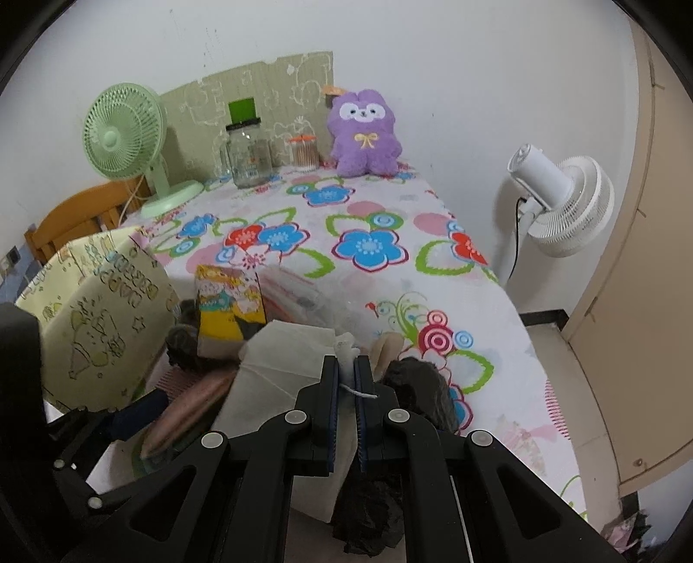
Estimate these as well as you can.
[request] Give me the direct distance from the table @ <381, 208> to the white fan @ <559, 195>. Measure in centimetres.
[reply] 45.0 cm.
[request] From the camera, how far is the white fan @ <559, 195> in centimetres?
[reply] 42.4 cm.
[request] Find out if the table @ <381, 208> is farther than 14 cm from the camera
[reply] Yes.
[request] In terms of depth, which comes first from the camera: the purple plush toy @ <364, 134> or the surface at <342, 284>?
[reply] The surface at <342, 284>.
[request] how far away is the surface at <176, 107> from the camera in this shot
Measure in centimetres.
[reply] 44.6 cm.
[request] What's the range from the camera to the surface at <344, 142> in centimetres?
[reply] 44.6 cm.
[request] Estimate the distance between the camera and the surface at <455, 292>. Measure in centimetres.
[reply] 22.6 cm.
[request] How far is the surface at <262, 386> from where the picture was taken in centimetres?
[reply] 12.3 cm.
